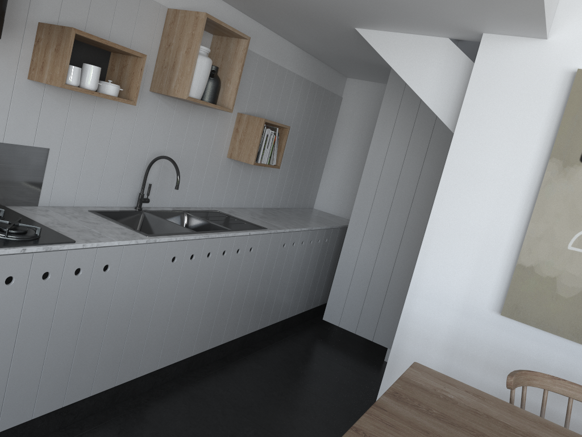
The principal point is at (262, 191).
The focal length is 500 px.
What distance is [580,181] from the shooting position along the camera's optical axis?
7.59 feet

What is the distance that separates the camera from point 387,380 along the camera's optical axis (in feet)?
9.18

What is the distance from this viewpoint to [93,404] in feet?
7.94

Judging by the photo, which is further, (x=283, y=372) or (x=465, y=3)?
(x=283, y=372)

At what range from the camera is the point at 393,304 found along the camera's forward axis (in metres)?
4.00

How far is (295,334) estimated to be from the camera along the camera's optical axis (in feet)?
13.5

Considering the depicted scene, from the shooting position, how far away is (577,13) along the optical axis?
2391 mm

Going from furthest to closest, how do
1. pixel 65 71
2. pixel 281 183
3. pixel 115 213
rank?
pixel 281 183
pixel 115 213
pixel 65 71

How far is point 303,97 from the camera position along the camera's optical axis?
178 inches

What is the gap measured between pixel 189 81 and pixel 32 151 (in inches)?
35.5

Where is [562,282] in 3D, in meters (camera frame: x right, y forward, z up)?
(1.40, 2.34, -0.42)

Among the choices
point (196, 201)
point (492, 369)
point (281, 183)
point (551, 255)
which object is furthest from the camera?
point (281, 183)

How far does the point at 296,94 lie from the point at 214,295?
2.08 meters

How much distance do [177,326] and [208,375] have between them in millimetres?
492

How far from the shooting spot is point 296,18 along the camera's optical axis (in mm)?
3268

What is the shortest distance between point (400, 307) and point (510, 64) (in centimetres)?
212

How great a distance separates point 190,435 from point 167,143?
1685 millimetres

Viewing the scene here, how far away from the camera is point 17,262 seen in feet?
6.09

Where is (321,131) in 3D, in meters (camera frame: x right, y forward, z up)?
(0.60, 5.01, 0.60)

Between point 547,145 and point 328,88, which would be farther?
point 328,88

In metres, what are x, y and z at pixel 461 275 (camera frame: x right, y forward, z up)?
(1.04, 2.62, -0.44)

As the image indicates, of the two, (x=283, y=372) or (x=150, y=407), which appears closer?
(x=150, y=407)

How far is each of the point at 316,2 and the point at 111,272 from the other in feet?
5.91
